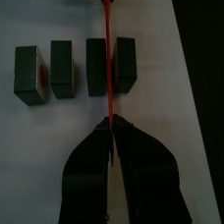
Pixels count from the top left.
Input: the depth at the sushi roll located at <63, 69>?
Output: roughly 13.7 centimetres
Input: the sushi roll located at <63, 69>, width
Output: roughly 2.0 centimetres
